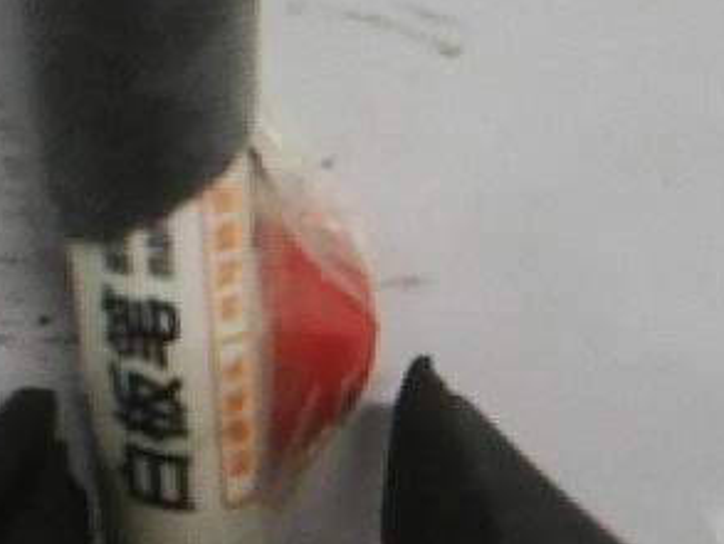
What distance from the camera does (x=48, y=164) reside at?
3.83 inches

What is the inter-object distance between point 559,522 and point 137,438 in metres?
0.04

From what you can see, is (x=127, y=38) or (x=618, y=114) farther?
(x=618, y=114)

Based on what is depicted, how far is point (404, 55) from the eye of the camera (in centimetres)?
11.7

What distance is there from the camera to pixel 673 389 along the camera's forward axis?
134 millimetres

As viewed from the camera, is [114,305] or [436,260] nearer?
[114,305]

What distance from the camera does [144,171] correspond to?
9.3 cm

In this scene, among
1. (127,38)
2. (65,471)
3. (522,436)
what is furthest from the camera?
(522,436)

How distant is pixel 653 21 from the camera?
117 mm

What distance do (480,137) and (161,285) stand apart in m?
0.04

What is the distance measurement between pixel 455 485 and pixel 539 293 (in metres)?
0.03

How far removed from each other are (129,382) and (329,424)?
2.6 cm

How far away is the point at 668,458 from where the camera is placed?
13.8 cm

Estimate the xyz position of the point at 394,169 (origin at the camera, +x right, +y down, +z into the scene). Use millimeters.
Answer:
(3, -10, 122)

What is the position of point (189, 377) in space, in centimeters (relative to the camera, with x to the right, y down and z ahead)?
(-1.5, 0.9, 10.2)

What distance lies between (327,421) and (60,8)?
5.0 cm

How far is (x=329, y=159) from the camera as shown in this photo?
0.396ft

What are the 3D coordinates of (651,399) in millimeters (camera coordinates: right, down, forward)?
(31, 13, 135)

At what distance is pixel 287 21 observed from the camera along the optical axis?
115 mm

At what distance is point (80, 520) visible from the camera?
11.9cm

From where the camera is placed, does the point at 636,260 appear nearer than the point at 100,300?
No

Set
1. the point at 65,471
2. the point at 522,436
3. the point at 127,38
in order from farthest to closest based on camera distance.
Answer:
the point at 522,436, the point at 65,471, the point at 127,38
